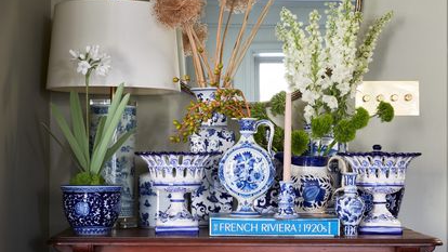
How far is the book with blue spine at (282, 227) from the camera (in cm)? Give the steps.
Edge pixels: (208, 225), (340, 226)
Real size ≈ 36.5 cm
Size in pixels = √((340 - 208)² + (226 - 225)²) = 132 px
Focal length ≈ 830 px
Distance from the camera = focal length · real size / size in pixels = 830 · 36.5 / 132 = 229.5 cm
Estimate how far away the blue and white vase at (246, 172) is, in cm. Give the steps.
Edge pixels: (246, 117), (246, 214)
Real size ≈ 27.7 cm
Size in pixels = 214 - 117 = 97 px
Distance from the camera = focal length · real size / size in pixels = 830 · 27.7 / 97 = 237.0 cm
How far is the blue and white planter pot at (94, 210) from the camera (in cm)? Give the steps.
Edge pixels: (63, 209), (119, 209)
Real size ≈ 15.5 cm
Size in pixels = 119 - 63 = 56 px
Distance from the camera = focal length · real size / size in pixels = 830 · 15.5 / 56 = 229.7 cm
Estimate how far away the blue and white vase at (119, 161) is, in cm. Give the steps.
Edge pixels: (128, 104), (127, 227)
Real size ≈ 38.4 cm
Size in pixels = √((128 - 127)² + (227 - 104)²) = 123 px
Distance from the camera = focal length · real size / size in pixels = 830 · 38.4 / 123 = 259.1 cm
